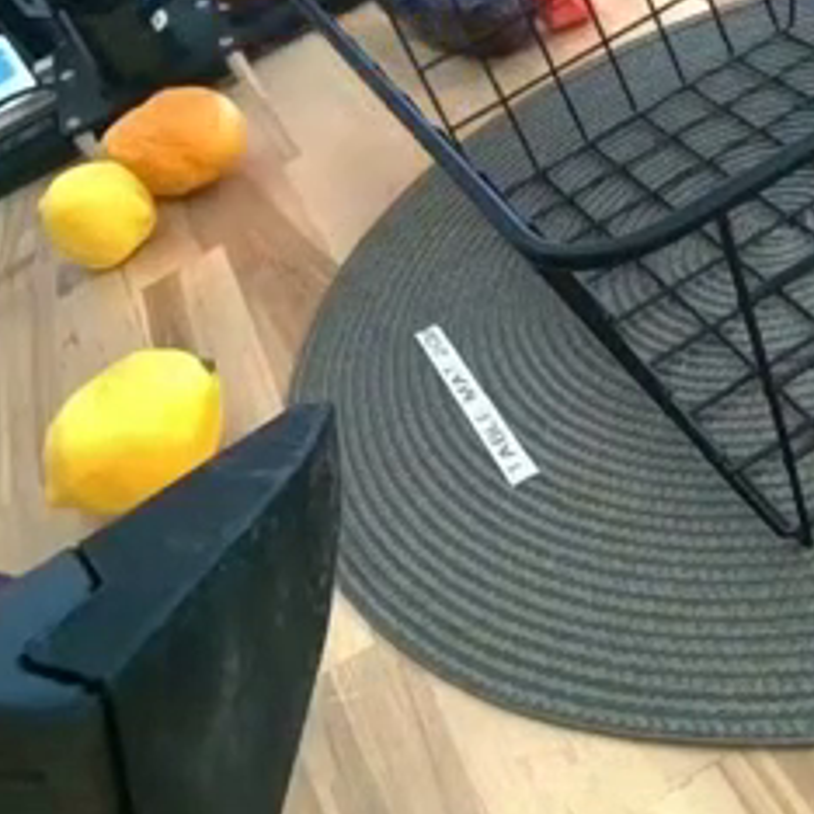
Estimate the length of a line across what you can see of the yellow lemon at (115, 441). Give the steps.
Actual span ≈ 6.8 cm
Opposite edges: (46, 486), (216, 377)
Apparent span = √((216 − 46)² + (486 − 377)²) = 202 px
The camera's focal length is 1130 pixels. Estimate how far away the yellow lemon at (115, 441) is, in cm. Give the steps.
Depth = focal length × actual span ÷ apparent span = 1130 × 6.8 ÷ 202 = 38.0 cm
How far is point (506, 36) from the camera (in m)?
0.604
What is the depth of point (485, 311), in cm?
42.7
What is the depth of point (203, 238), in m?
0.569
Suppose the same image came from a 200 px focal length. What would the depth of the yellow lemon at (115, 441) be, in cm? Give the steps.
Depth = focal length × actual span ÷ apparent span = 200 × 6.8 ÷ 202 = 6.7 cm
